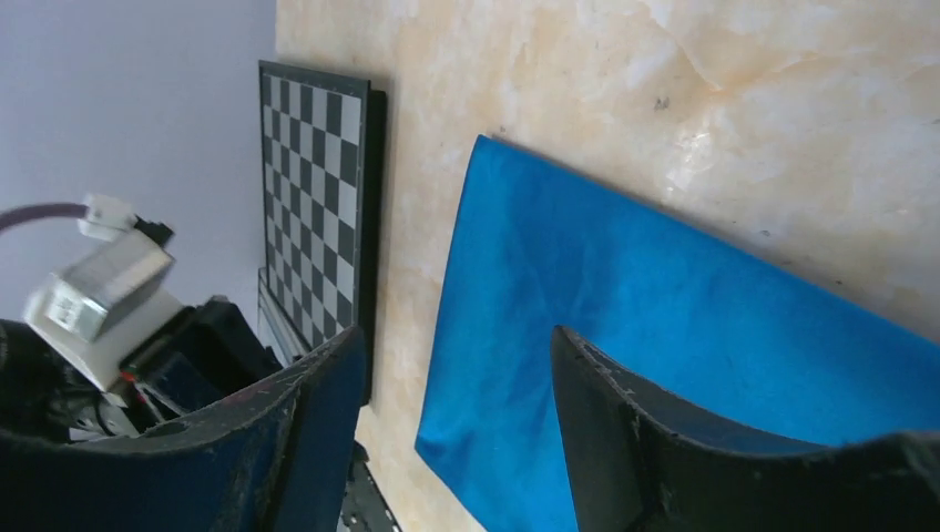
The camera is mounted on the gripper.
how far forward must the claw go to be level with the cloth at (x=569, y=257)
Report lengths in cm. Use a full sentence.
Only counting the approach direction, the cloth at (x=569, y=257) is forward of the fingertip plane by 7.9 cm.
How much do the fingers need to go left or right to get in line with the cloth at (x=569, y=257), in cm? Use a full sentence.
The lateral shift required before the jaws line up with the cloth at (x=569, y=257) is 5.4 cm to the right.
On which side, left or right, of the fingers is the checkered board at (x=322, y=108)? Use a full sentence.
From the hand's current position, the checkered board at (x=322, y=108) is to the left.
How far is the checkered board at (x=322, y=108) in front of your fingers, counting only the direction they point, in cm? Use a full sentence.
The approach-axis offset between the TCP and the checkered board at (x=322, y=108) is 31.3 cm.
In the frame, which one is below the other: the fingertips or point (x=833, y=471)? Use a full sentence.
In the frame, point (x=833, y=471) is below the fingertips.
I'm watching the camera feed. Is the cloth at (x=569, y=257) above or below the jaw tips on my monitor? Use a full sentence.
In the photo, the cloth at (x=569, y=257) is above the jaw tips.
